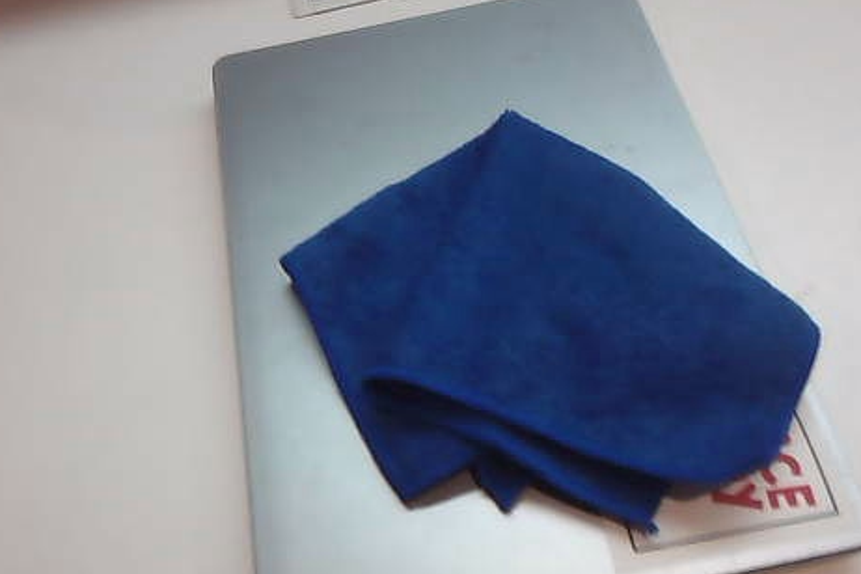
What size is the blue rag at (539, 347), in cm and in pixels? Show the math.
Actual size ≈ 16.1 cm
Endpoints: (370, 453), (712, 240)
Size in pixels = √((712 - 370)² + (453 - 240)²) = 403 px
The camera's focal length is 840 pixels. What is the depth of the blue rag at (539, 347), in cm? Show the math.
Distance = focal length · actual size / size in pixels = 840 · 16.1 / 403 = 33.6 cm
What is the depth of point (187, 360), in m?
0.39
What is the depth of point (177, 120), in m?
0.47
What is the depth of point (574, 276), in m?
0.33
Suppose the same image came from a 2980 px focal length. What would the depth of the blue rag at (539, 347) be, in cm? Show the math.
Distance = focal length · actual size / size in pixels = 2980 · 16.1 / 403 = 119.1 cm
